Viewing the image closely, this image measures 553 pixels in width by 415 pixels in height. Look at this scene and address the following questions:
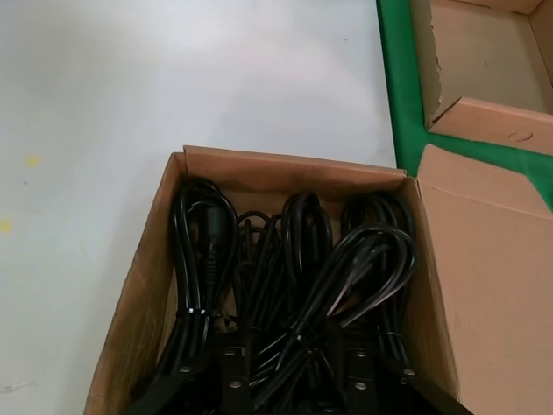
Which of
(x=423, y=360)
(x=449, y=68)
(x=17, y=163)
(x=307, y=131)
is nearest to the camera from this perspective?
(x=423, y=360)

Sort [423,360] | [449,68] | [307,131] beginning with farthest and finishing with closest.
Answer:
[449,68] → [307,131] → [423,360]

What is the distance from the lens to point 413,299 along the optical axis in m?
0.268

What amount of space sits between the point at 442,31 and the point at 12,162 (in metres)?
0.505

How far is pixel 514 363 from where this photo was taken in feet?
0.829

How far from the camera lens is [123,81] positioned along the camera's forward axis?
339 mm

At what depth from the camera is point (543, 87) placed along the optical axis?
0.432m

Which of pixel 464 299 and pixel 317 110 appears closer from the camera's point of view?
pixel 464 299

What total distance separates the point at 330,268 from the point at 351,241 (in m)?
0.024

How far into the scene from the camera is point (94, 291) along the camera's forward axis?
25.7 centimetres

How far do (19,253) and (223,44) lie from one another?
284 mm

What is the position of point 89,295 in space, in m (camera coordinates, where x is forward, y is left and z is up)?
(0.255, 0.139, -0.066)

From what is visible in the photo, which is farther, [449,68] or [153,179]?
[449,68]

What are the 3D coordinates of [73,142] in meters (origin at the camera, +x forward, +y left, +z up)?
(0.303, 0.180, 0.058)

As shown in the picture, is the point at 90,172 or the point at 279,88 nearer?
the point at 90,172

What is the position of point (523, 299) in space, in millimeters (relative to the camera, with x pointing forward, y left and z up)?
(282, -207, -78)

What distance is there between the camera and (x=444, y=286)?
259mm

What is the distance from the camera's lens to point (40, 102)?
31.4 cm

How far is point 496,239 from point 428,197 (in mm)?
76

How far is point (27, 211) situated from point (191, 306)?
165mm

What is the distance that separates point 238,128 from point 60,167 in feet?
0.527

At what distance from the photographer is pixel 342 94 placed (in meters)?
0.382

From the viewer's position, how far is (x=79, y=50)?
34.5 centimetres
